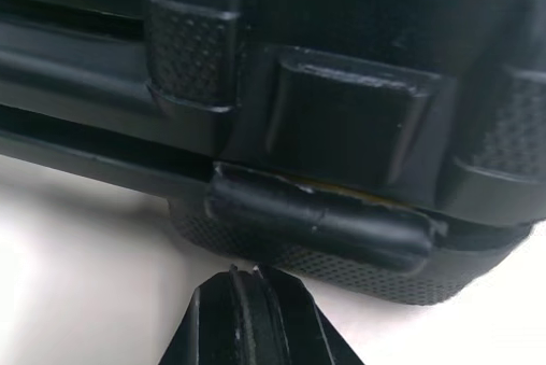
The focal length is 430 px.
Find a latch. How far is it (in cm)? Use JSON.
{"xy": [319, 223], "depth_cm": 6.6}
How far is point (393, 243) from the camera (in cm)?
6.5
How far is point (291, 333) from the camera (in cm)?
6.6
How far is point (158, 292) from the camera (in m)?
0.103
